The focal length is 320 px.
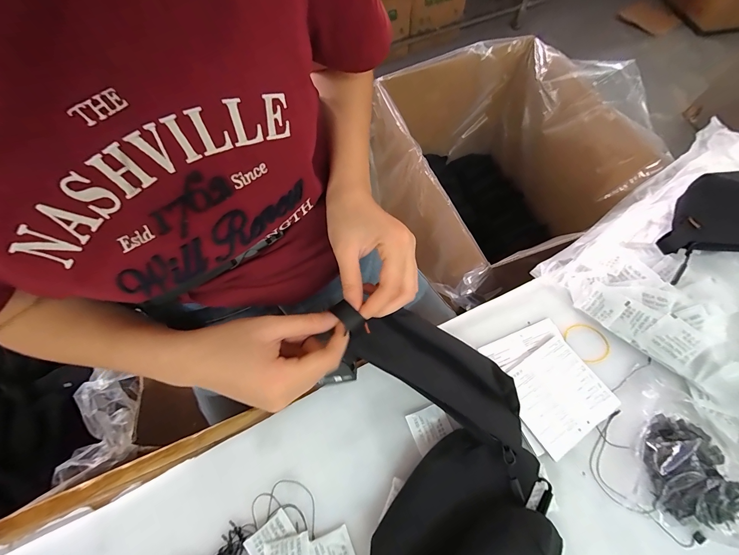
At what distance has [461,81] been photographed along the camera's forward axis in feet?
3.289

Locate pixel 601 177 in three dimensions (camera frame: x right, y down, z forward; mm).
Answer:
(572, -246, 779)

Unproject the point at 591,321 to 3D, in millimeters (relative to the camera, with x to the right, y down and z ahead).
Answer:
(267, 53, 380)

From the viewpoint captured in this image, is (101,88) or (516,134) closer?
(101,88)

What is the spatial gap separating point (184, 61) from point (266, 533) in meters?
0.384

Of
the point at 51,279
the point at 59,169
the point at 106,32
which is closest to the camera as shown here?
the point at 106,32

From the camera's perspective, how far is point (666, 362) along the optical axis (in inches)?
13.55

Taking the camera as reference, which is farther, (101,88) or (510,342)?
(510,342)

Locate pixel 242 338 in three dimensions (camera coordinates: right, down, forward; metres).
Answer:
(-0.098, 0.047, 0.245)

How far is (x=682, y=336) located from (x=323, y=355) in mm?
373

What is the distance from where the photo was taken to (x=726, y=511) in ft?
0.911

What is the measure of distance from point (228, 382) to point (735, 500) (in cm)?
45.4

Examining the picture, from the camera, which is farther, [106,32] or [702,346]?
[702,346]

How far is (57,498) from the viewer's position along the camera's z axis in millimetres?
329

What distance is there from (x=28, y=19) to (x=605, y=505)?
1.773ft

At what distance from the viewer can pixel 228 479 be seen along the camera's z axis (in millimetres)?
326

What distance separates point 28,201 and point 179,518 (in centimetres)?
31.6

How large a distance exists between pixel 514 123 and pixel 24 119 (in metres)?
1.145

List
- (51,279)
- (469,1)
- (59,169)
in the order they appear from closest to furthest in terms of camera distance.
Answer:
(59,169), (51,279), (469,1)

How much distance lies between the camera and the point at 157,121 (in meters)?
0.187

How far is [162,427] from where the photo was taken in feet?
2.103

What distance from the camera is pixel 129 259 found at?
0.216 metres

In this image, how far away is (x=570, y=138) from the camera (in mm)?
815
